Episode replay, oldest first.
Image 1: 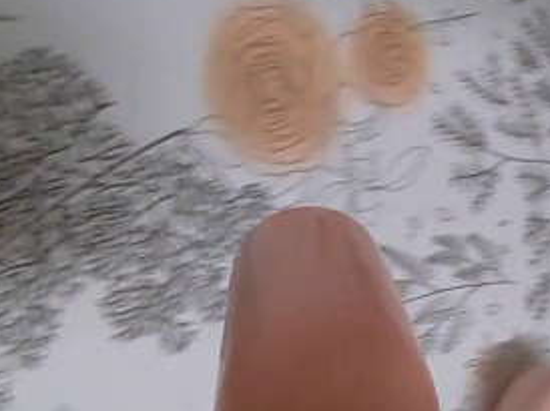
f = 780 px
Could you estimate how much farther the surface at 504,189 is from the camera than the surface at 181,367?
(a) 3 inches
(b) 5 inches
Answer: a
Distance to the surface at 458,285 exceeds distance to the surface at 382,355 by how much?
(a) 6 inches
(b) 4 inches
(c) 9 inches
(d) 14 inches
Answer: a
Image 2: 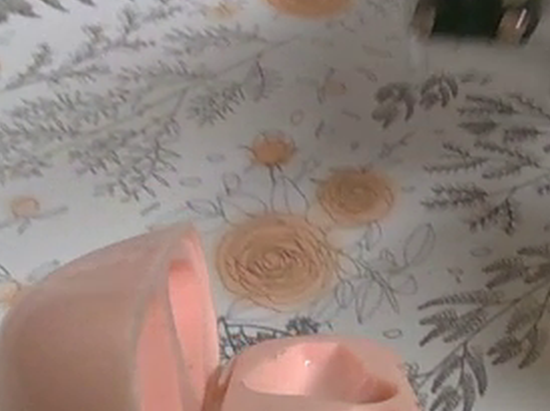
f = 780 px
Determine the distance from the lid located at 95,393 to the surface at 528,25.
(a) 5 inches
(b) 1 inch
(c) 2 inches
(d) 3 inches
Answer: a
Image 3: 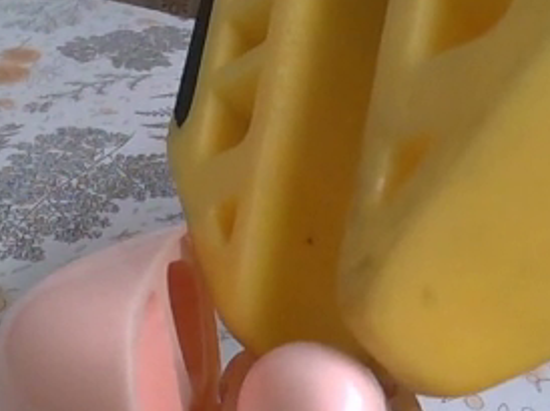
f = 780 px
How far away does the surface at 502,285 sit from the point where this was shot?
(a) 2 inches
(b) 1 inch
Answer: a
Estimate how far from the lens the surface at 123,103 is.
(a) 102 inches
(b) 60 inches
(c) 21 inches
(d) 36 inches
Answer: c
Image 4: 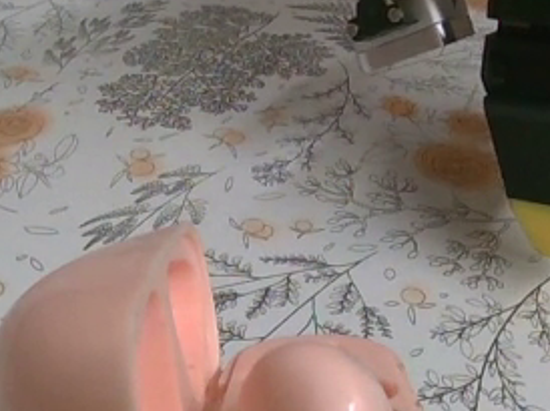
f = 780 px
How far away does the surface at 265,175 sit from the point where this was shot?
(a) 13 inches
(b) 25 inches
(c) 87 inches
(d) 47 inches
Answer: a
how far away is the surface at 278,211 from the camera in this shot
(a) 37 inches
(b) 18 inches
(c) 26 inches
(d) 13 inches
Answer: d
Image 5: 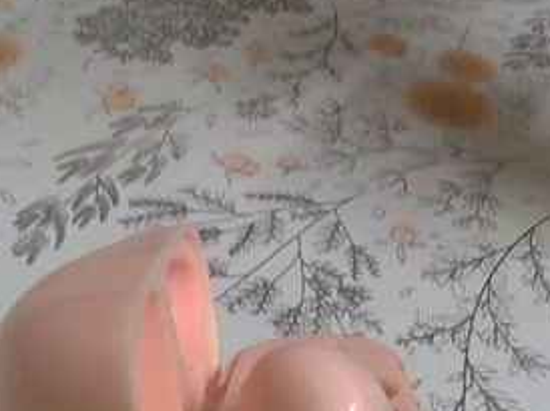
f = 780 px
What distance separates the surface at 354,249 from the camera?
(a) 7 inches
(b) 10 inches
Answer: b
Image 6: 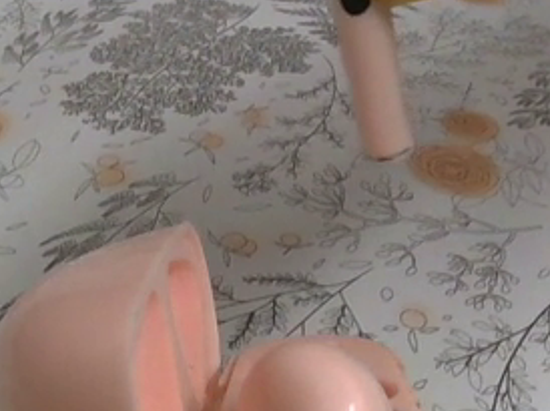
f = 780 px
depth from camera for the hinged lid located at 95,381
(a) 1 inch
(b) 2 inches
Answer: b
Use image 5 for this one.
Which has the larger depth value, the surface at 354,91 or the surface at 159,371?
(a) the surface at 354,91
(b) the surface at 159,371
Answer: a
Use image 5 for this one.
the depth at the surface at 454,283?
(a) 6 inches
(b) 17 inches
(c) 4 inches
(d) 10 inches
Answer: d
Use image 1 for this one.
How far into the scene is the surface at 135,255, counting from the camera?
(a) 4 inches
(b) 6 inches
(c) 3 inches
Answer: b
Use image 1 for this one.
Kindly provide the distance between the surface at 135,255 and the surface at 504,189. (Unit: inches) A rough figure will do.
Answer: 5 inches
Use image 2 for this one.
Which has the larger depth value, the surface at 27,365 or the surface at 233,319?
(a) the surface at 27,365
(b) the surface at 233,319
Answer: b
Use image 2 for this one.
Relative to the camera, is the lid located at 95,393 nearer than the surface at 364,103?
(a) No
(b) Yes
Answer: b
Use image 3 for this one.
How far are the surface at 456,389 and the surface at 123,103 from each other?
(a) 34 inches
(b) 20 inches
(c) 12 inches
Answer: b
